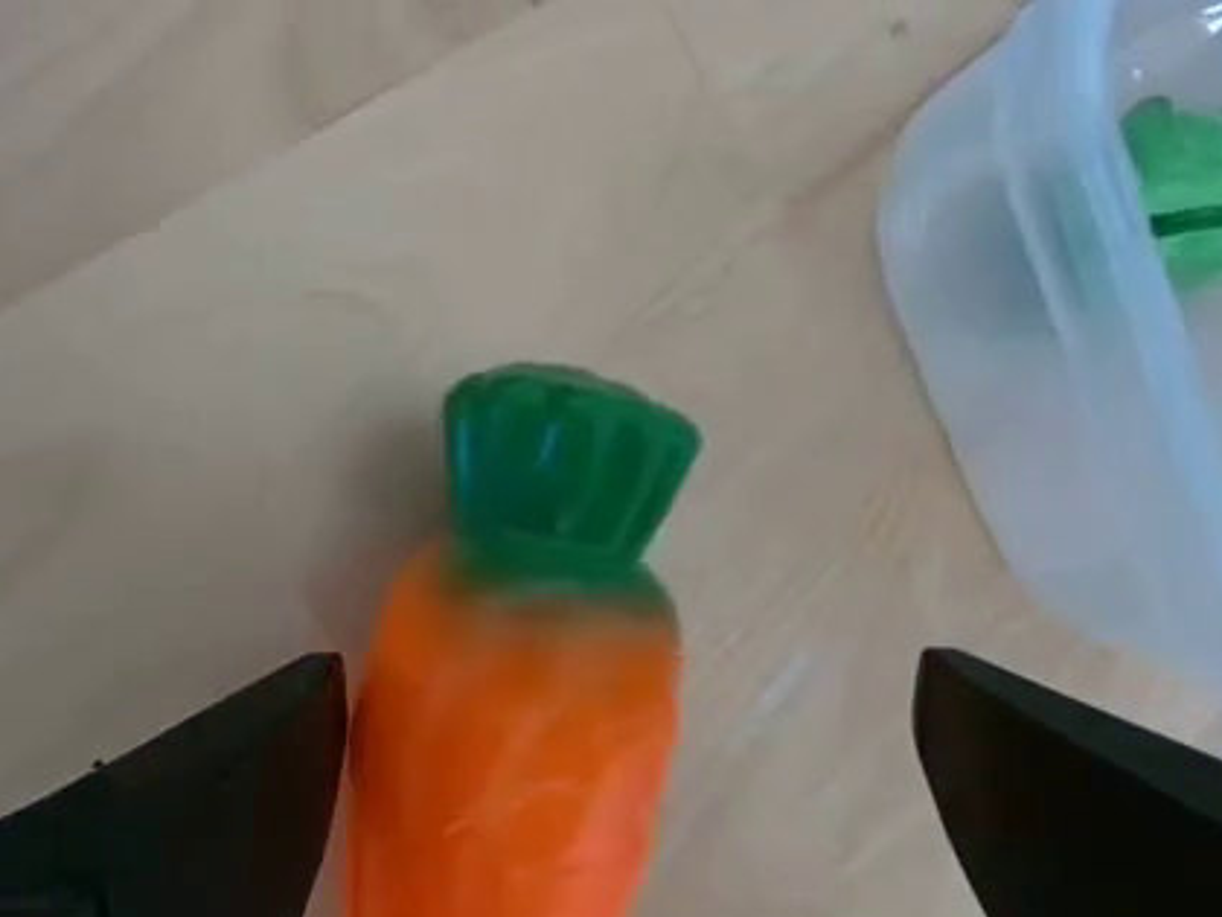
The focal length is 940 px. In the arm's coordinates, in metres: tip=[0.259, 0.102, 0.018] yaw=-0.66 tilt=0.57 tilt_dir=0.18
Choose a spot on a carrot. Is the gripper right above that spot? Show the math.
Carrot: at (522, 673)
Spot straight below the gripper: (628, 687)
Error right in the picture ≈ -0.015 m
Error up in the picture ≈ 0.003 m
Picture right, in the arm's axes = (cos(yaw), sin(yaw)) = (cos(-0.66), sin(-0.66)) = (0.790, -0.613)
Picture up, in the arm's axes = (-sin(yaw), cos(yaw)) = (0.613, 0.790)
Move = error right · picture right + error up · picture up = -0.015 · (0.790, -0.613) + 0.003 · (0.613, 0.790) = (-0.010, 0.012) m
Target = tip + move = (0.259, 0.102) + (-0.010, 0.012) = (0.249, 0.114) m
Distance to move = √((-0.010)² + 0.012²) = 0.016 m
Lined up (within 0.02 m)? 0.016 < 0.02, so yes
